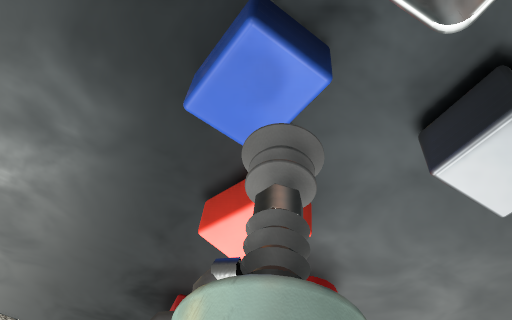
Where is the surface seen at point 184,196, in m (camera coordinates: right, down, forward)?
(-0.042, 0.022, 0.244)

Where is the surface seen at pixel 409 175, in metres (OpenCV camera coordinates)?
(0.081, 0.008, 0.218)

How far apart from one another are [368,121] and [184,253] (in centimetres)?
15.6

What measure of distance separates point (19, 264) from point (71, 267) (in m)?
0.041

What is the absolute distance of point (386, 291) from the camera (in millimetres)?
289

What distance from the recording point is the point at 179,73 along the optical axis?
0.624ft

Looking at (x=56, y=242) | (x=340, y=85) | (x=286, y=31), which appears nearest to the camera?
(x=286, y=31)

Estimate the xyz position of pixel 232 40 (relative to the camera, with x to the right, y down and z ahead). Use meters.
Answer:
(-0.008, -0.043, 0.149)

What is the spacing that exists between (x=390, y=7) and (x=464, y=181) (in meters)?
0.080

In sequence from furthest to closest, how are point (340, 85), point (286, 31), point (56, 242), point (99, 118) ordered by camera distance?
point (56, 242)
point (99, 118)
point (340, 85)
point (286, 31)

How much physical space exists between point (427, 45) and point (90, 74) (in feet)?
0.496

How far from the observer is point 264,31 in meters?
0.144

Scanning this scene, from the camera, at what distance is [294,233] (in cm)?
9.4

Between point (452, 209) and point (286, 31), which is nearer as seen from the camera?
point (286, 31)

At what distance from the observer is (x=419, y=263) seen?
0.265 meters

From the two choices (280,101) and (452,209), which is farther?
(452,209)

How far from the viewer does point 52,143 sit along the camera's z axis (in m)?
0.226

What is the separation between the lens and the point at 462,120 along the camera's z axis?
175mm

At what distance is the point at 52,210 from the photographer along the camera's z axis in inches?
10.39

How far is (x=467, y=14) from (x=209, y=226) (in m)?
0.156

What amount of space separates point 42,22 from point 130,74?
0.137 feet

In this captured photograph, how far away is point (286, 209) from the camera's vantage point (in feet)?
0.331

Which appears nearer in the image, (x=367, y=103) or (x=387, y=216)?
(x=367, y=103)
